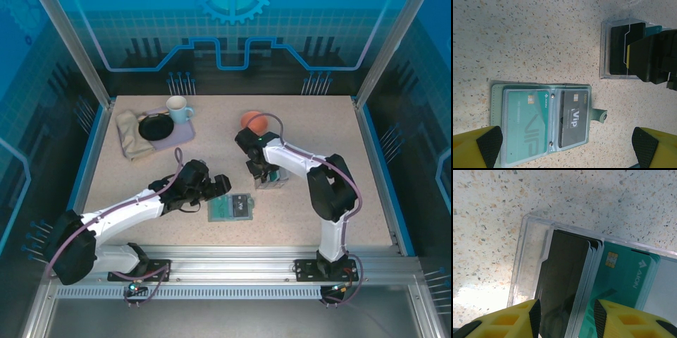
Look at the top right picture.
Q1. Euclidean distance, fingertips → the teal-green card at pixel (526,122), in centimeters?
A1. Around 9.3 cm, I'd say.

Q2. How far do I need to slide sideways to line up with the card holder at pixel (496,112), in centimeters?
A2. From here, 8.1 cm left.

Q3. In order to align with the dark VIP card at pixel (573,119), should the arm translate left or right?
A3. My answer: right.

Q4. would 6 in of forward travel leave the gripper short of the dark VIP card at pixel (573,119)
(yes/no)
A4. No.

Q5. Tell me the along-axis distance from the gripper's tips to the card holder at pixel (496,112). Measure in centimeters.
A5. The card holder at pixel (496,112): 5.5 cm.

